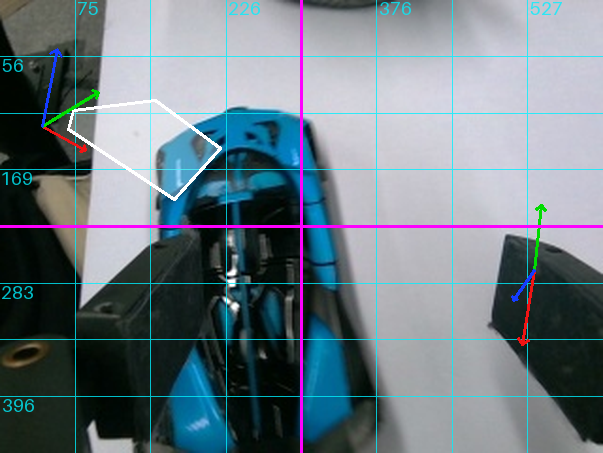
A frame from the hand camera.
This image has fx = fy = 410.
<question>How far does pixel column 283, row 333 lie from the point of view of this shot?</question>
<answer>roughly 13 centimetres</answer>
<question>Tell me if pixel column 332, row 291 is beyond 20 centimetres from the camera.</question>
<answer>nope</answer>
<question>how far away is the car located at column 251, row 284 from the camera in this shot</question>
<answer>roughly 13 centimetres</answer>
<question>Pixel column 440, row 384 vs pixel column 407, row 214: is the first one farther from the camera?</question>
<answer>nope</answer>
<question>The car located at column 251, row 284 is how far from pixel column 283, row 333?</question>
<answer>roughly 2 centimetres</answer>
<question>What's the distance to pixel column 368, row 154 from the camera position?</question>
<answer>roughly 19 centimetres</answer>
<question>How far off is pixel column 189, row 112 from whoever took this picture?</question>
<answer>roughly 21 centimetres</answer>
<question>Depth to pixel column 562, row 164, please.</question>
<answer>roughly 18 centimetres</answer>
